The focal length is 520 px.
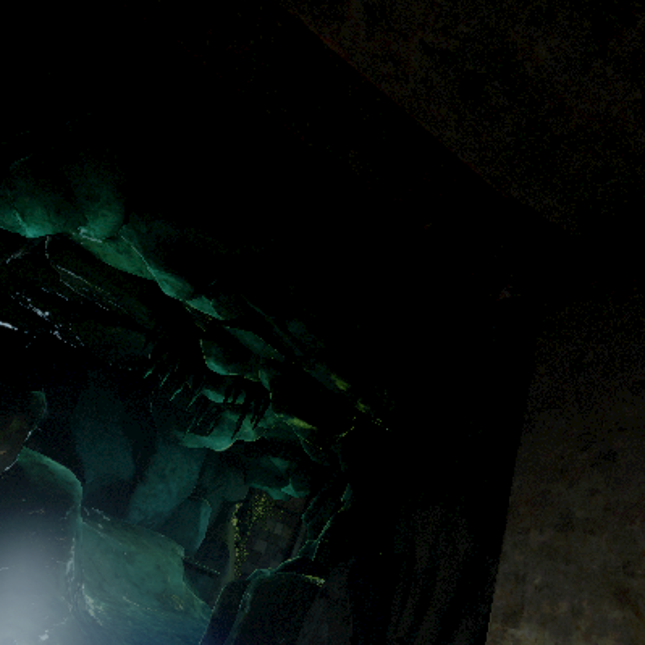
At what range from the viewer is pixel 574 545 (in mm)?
1144

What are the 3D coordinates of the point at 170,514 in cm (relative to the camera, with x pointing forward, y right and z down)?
(2569, -743, 969)

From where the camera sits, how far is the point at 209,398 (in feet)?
64.5

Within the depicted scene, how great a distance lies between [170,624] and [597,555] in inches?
714

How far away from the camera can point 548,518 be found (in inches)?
49.3

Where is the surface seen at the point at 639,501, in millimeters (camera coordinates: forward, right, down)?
(1063, 704, 403)

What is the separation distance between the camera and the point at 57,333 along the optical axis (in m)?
23.8

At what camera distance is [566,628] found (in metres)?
1.05

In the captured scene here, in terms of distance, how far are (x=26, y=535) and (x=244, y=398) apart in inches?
336

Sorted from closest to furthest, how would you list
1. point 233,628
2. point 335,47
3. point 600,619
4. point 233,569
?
point 600,619
point 335,47
point 233,628
point 233,569

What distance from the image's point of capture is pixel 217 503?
28411 mm

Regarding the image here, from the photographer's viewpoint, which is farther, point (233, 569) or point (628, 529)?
point (233, 569)

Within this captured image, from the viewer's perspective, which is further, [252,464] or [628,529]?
[252,464]

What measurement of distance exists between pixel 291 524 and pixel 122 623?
24009mm

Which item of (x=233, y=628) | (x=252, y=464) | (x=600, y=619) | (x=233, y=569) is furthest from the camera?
(x=233, y=569)

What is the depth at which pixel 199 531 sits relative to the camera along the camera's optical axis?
26.0 meters

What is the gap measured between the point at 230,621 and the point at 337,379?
7.19 m

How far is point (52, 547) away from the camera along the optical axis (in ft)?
36.3

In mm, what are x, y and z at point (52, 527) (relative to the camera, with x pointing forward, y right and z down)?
(11396, -5770, 4506)

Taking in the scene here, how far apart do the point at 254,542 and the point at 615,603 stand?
37.0m

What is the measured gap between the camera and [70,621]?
9739mm

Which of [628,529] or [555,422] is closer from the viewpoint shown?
[628,529]

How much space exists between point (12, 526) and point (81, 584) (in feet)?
8.35
